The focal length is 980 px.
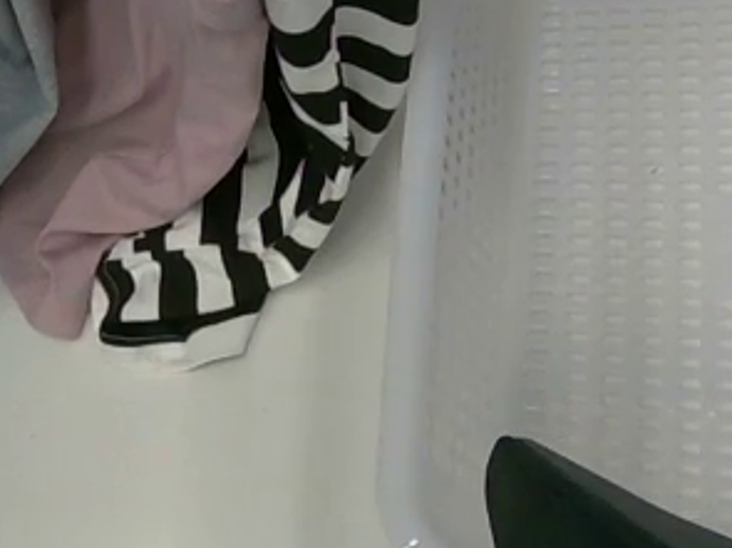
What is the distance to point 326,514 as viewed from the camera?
447 mm

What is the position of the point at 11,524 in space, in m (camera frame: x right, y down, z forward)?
(-0.179, 0.127, 0.465)

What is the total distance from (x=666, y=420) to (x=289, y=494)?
0.557ft

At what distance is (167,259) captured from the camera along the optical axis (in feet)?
1.574

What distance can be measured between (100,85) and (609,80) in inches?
9.92

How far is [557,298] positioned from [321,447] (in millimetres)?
129

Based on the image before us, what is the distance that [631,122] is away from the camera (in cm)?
49.2

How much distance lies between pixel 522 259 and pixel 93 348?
220mm

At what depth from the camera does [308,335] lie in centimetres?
48.0

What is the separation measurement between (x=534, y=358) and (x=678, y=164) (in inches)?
4.51

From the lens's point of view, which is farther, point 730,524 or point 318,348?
point 318,348

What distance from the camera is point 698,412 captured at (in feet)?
1.439

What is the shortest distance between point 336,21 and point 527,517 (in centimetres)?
26.7

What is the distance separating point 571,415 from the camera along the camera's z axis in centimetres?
44.5

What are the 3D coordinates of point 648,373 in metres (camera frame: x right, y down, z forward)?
(0.122, 0.044, 0.448)

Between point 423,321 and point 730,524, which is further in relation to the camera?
point 730,524

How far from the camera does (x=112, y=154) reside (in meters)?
0.494

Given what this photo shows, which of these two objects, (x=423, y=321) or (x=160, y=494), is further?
(x=160, y=494)

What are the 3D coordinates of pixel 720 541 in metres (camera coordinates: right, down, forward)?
(0.036, 0.028, 0.105)

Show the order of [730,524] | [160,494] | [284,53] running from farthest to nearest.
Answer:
[160,494], [730,524], [284,53]

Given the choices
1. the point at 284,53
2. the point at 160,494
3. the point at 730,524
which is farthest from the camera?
the point at 160,494

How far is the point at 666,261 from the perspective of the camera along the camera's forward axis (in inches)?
18.29

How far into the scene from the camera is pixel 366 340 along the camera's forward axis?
475 mm
